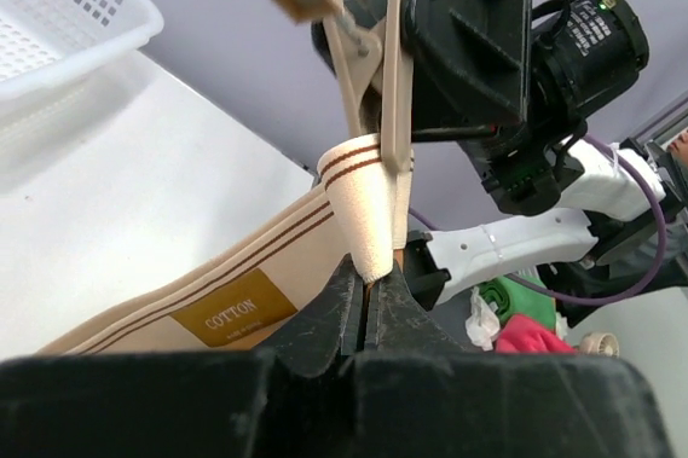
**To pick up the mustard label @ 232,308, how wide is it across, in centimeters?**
2.1 cm

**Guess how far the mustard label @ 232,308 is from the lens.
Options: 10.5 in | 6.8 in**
6.8 in

